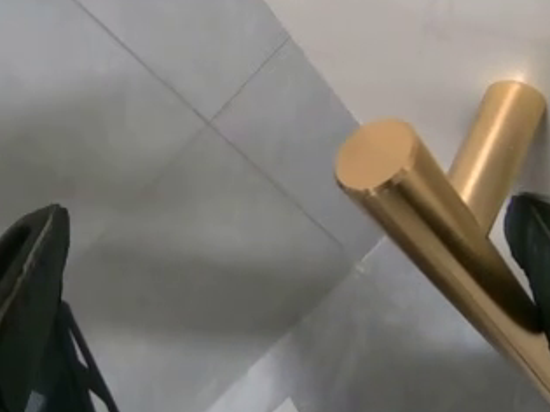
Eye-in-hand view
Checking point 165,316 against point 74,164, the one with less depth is point 74,164.
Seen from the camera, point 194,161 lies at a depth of 692mm.
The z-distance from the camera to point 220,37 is 616mm.
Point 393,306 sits 872mm from the camera.
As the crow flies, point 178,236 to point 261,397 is 346mm.
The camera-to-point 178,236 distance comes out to 748mm.
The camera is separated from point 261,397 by 930mm.
